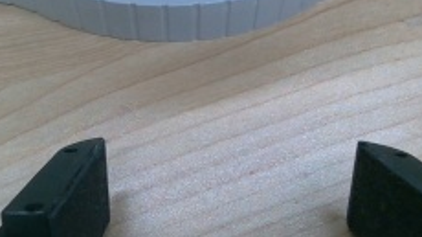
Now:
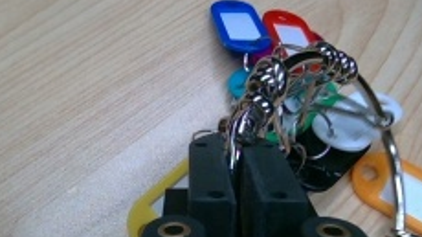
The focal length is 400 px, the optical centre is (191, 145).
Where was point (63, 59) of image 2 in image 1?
out of view
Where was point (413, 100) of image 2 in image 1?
out of view
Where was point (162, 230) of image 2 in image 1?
on the gripper
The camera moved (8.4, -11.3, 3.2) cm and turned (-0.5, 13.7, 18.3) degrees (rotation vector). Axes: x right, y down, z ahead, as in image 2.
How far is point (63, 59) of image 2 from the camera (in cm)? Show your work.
In image 1: out of view, so can't triangulate
Depth ≈ 17.3 cm
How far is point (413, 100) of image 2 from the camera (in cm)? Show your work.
In image 1: out of view, so can't triangulate
Depth ≈ 17.2 cm
